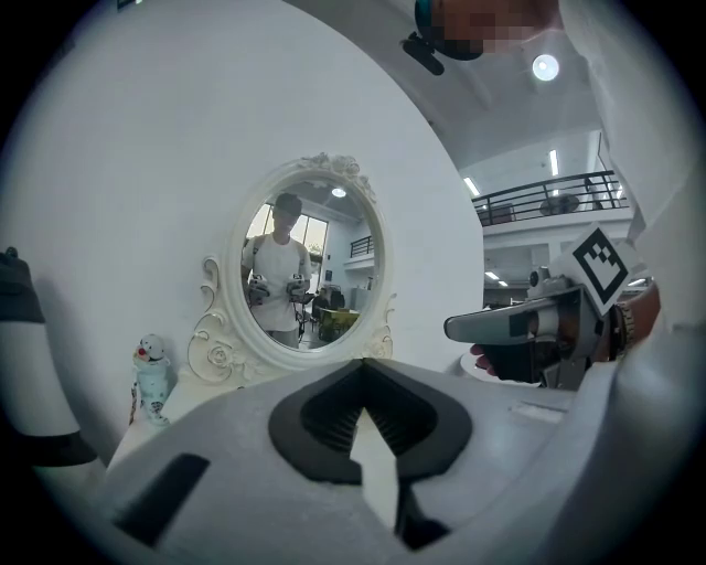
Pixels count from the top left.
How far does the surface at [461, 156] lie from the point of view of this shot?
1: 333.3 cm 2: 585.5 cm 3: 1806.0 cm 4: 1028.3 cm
1: 333.3 cm
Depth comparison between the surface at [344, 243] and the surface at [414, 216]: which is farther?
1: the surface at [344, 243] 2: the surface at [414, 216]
2: the surface at [414, 216]
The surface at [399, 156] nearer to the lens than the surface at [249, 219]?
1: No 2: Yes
1: No
